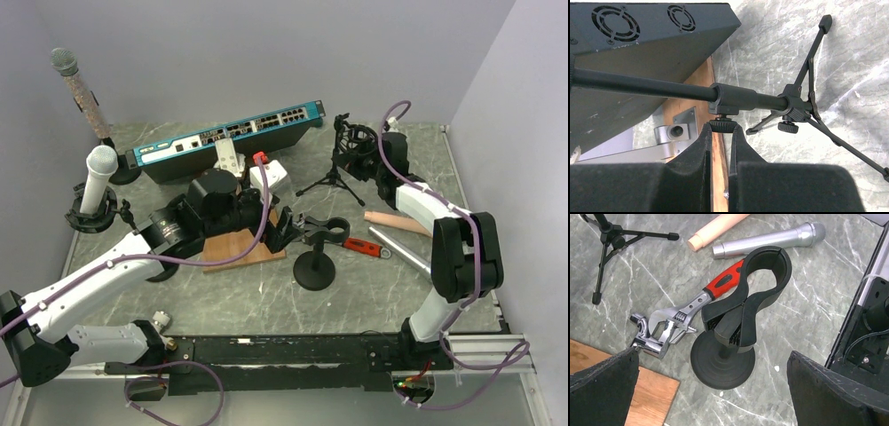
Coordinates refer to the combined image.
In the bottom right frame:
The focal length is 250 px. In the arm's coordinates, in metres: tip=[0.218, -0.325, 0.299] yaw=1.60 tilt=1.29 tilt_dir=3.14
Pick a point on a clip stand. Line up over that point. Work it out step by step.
Clip stand: pixel (746, 296)
Where the gripper would land: (700, 402)
Error right in the picture ≈ 0.030 m
Error up in the picture ≈ 0.063 m
Picture right, in the arm's axes = (cos(yaw), sin(yaw)) = (cos(1.60), sin(1.60)) = (-0.029, 1.000)
Picture up, in the arm's axes = (-sin(yaw), cos(yaw)) = (-1.000, -0.029)
Move = error right * picture right + error up * picture up = 0.030 * (-0.029, 1.000) + 0.063 * (-1.000, -0.029) = (-0.064, 0.028) m
Goal = tip + move = (0.218, -0.325) + (-0.064, 0.028) = (0.154, -0.297) m
Length of the move = sqrt((-0.064)^2 + 0.028^2) = 0.070 m
Lined up already (within 0.02 m)? 0.070 >= 0.02, so no
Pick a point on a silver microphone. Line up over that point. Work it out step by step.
Silver microphone: pixel (768, 238)
Where the gripper would land: (700, 402)
Error right in the picture ≈ 0.120 m
Error up in the picture ≈ 0.310 m
Picture right, in the arm's axes = (cos(yaw), sin(yaw)) = (cos(1.60), sin(1.60)) = (-0.029, 1.000)
Picture up, in the arm's axes = (-sin(yaw), cos(yaw)) = (-1.000, -0.029)
Move = error right * picture right + error up * picture up = 0.120 * (-0.029, 1.000) + 0.310 * (-1.000, -0.029) = (-0.313, 0.111) m
Goal = tip + move = (0.218, -0.325) + (-0.313, 0.111) = (-0.095, -0.214) m
Length of the move = sqrt((-0.313)^2 + 0.111^2) = 0.332 m
Lined up already (within 0.02 m)? 0.332 >= 0.02, so no
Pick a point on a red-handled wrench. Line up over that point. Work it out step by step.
Red-handled wrench: pixel (689, 310)
Where the gripper would land: (700, 402)
Error right in the picture ≈ -0.026 m
Error up in the picture ≈ 0.156 m
Picture right, in the arm's axes = (cos(yaw), sin(yaw)) = (cos(1.60), sin(1.60)) = (-0.029, 1.000)
Picture up, in the arm's axes = (-sin(yaw), cos(yaw)) = (-1.000, -0.029)
Move = error right * picture right + error up * picture up = -0.026 * (-0.029, 1.000) + 0.156 * (-1.000, -0.029) = (-0.155, -0.031) m
Goal = tip + move = (0.218, -0.325) + (-0.155, -0.031) = (0.063, -0.356) m
Length of the move = sqrt((-0.155)^2 + (-0.031)^2) = 0.158 m
Lined up already (within 0.02 m)? 0.158 >= 0.02, so no
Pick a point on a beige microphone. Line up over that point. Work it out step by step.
Beige microphone: pixel (733, 215)
Where the gripper would land: (700, 402)
Error right in the picture ≈ 0.050 m
Error up in the picture ≈ 0.361 m
Picture right, in the arm's axes = (cos(yaw), sin(yaw)) = (cos(1.60), sin(1.60)) = (-0.029, 1.000)
Picture up, in the arm's axes = (-sin(yaw), cos(yaw)) = (-1.000, -0.029)
Move = error right * picture right + error up * picture up = 0.050 * (-0.029, 1.000) + 0.361 * (-1.000, -0.029) = (-0.362, 0.040) m
Goal = tip + move = (0.218, -0.325) + (-0.362, 0.040) = (-0.144, -0.285) m
Length of the move = sqrt((-0.362)^2 + 0.040^2) = 0.364 m
Lined up already (within 0.02 m)? 0.364 >= 0.02, so no
